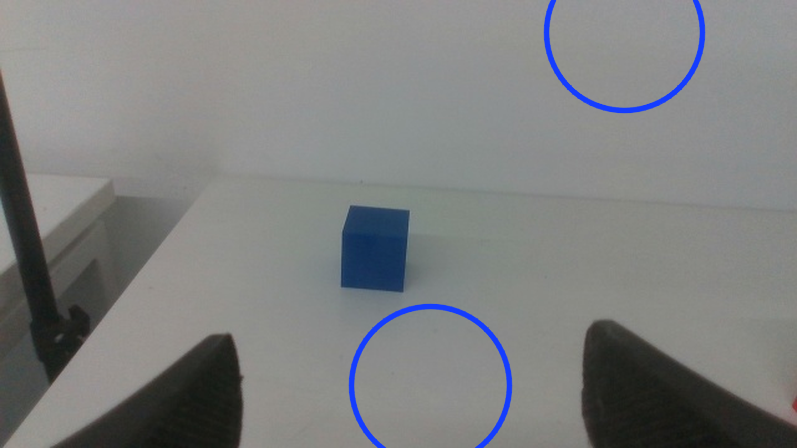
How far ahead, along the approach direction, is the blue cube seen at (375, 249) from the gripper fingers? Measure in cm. 30.5 centimetres
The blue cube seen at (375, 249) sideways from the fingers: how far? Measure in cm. Left 2.1 centimetres
